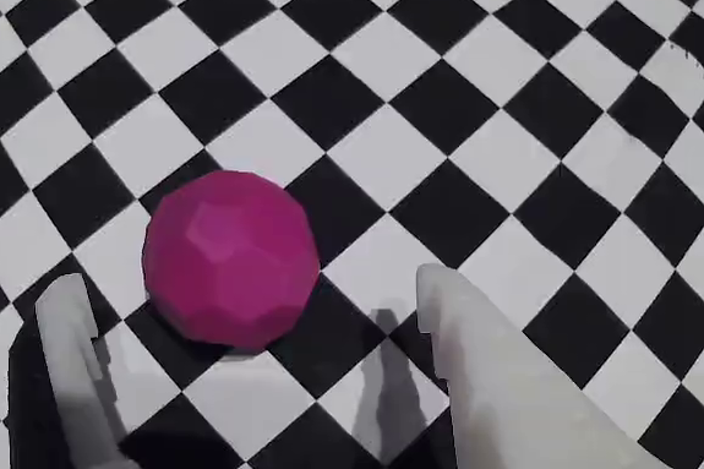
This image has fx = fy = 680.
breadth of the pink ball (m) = 0.032
